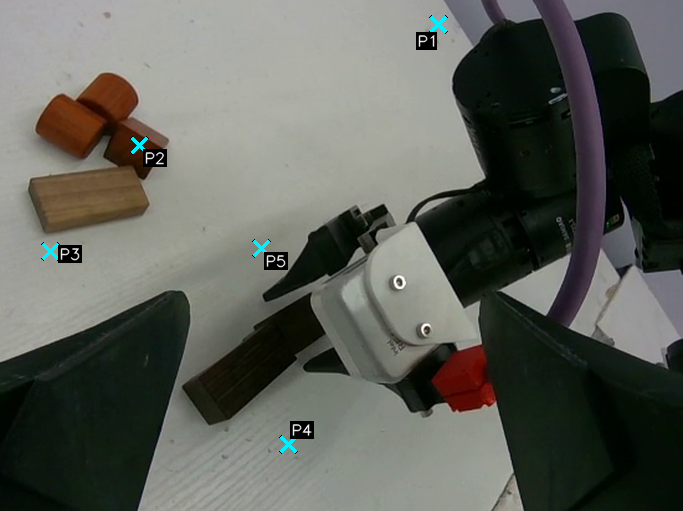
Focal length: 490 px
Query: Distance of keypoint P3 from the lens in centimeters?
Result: 28.2cm
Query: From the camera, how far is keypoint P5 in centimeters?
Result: 37.3cm
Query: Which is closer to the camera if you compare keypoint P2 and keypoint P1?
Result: keypoint P2
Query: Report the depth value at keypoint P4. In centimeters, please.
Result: 32.0cm
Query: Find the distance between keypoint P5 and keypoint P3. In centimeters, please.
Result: 14.0cm
